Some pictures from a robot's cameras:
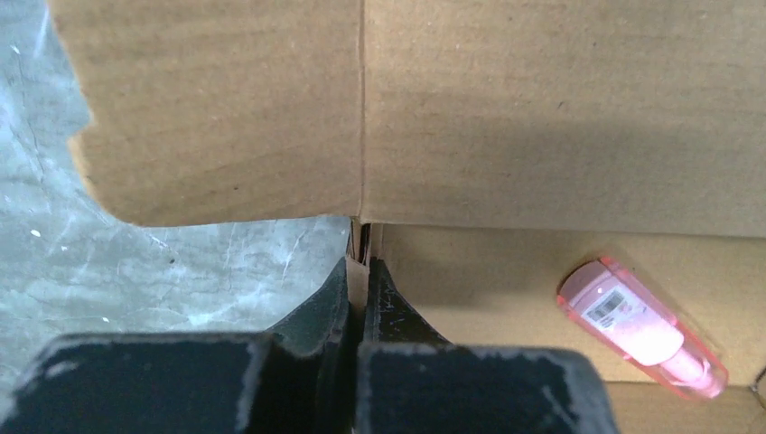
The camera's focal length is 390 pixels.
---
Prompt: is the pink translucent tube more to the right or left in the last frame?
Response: right

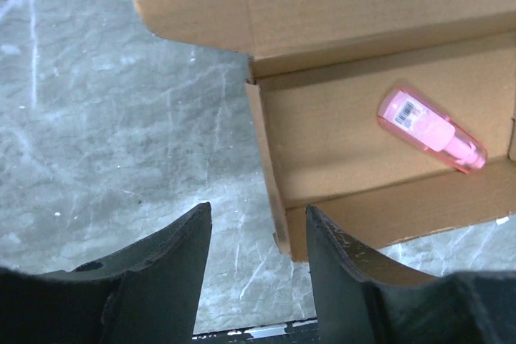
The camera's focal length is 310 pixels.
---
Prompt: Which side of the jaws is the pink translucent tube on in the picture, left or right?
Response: right

